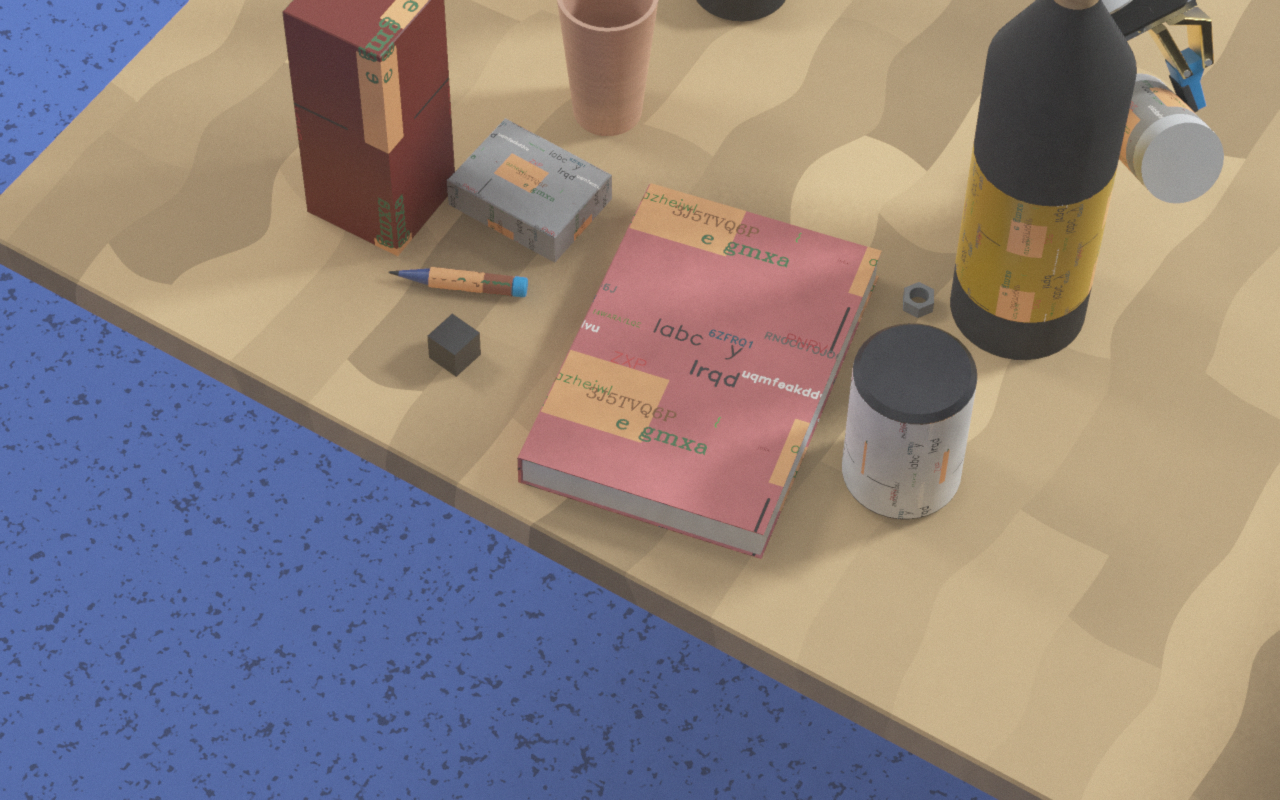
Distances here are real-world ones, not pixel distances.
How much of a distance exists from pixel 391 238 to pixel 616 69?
0.184 meters

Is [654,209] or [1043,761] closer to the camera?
[1043,761]

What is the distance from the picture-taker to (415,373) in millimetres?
1934

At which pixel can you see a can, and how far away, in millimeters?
(908, 420), 1785 millimeters

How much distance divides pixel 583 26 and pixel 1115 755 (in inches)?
22.62

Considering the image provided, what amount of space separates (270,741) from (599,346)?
2.453 feet

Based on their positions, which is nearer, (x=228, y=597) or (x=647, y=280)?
(x=647, y=280)

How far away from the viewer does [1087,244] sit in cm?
186.5

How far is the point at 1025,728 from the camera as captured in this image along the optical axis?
1788 mm

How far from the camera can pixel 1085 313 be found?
1.951m

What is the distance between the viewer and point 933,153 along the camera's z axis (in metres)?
2.045

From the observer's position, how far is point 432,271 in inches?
77.38

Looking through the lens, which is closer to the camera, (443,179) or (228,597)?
(443,179)

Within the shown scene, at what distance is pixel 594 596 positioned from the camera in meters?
2.615

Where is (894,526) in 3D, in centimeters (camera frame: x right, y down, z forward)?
(15.6, 7.8, 187.0)

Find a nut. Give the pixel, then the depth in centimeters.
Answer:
[921, 293], 197.0 centimeters

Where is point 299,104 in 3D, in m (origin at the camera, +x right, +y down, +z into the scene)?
(-0.215, -0.186, 1.919)

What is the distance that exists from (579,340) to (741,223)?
0.141 m

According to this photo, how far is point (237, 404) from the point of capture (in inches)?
107.44
